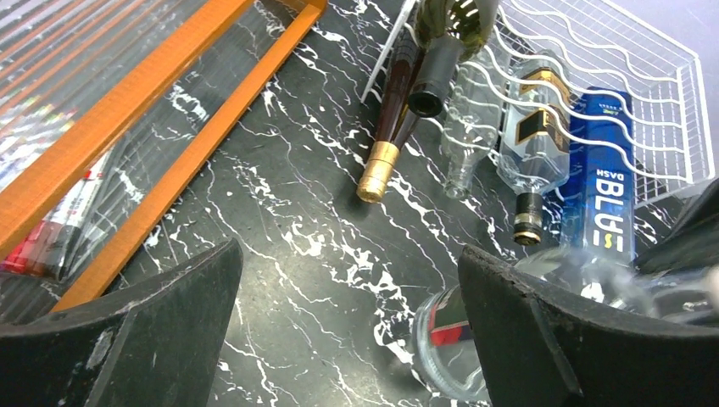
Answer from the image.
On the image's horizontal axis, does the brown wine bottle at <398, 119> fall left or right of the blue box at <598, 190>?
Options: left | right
left
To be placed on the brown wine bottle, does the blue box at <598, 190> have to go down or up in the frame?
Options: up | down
up
